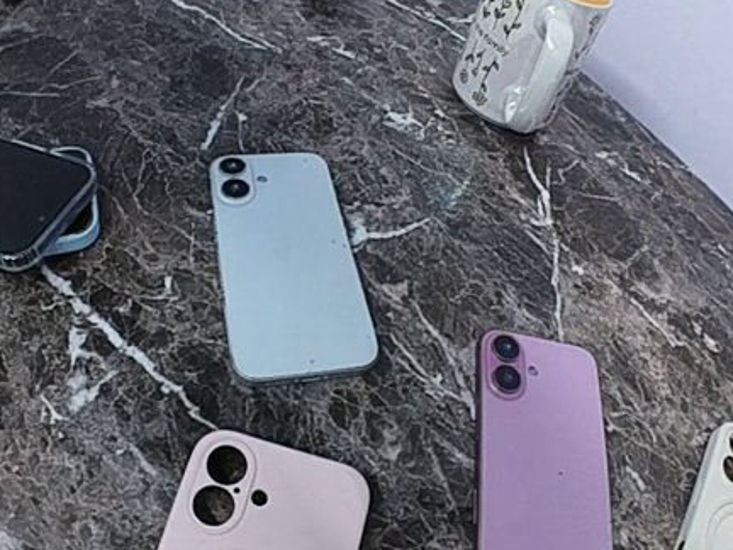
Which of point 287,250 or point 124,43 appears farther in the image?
point 124,43

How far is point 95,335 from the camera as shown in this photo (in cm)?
25.4

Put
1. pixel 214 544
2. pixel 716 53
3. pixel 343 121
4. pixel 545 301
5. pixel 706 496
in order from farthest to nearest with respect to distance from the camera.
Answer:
pixel 716 53 → pixel 343 121 → pixel 545 301 → pixel 706 496 → pixel 214 544

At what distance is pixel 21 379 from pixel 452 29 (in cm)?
46.3

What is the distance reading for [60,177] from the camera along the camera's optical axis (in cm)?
27.5

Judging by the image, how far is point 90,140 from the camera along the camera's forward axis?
1.085 ft

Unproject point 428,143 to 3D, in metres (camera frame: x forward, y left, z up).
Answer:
(0.394, -0.043, 0.091)

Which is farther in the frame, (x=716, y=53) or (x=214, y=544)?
(x=716, y=53)

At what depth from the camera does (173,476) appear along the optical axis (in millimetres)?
224

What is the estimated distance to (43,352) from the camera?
9.53 inches

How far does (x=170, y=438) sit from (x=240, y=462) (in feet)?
0.113

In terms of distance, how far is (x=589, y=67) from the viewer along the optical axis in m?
0.550

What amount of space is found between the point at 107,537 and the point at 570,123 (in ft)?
1.456

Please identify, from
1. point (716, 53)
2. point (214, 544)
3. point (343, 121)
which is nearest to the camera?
point (214, 544)

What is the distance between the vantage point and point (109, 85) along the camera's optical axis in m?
0.367

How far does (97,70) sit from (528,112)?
0.302m

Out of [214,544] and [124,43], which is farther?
[124,43]

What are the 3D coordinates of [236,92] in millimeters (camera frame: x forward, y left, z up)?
(385, 90, 128)

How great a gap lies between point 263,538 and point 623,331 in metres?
0.242

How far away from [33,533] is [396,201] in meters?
0.266

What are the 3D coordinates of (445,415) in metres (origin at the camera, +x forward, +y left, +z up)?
(0.269, -0.038, -0.066)

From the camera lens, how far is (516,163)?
0.404 metres

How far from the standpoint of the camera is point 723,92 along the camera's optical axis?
44.9 cm
